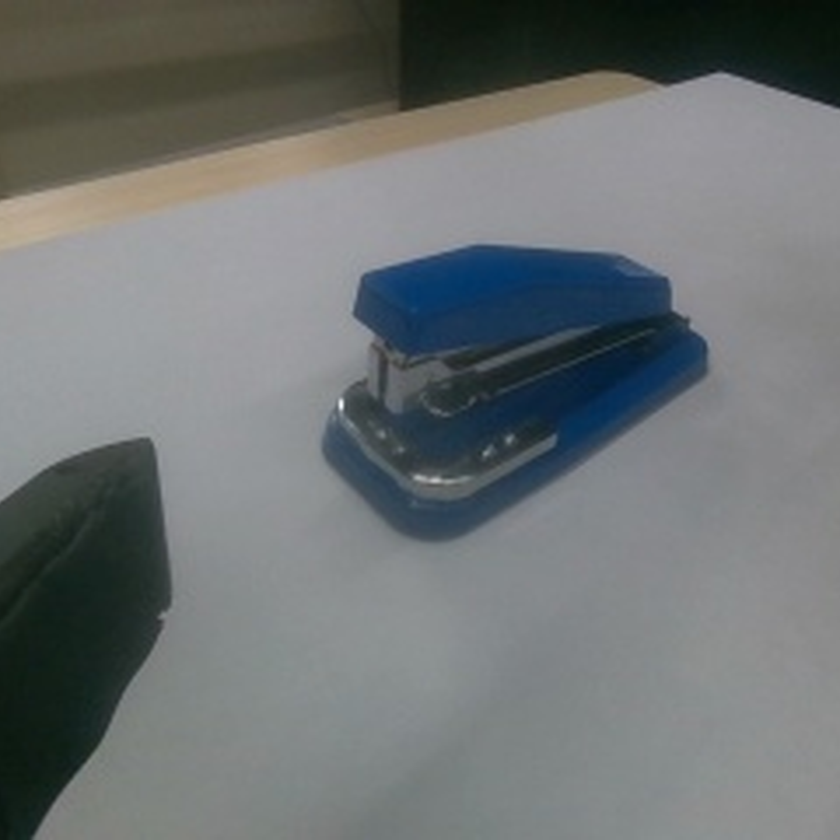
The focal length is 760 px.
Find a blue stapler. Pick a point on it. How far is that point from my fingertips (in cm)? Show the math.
Where the fingertips would meet: at (503, 463), depth ≈ 11.2 cm
Blue stapler: at (533, 344), depth ≈ 22.0 cm
Ahead = object depth - fingertip depth = 22.0 - 11.2 = 10.8 cm
Right of the fingertips ≈ 1.9 cm
Down from the fingertips ≈ -2.8 cm
Distance = √(ahead² + right² + down²) = √(10.8² + 1.9² + (-2.8)²) = 11.3 cm
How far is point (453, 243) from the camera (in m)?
0.331
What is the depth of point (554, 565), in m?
0.197
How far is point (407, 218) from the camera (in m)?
0.347
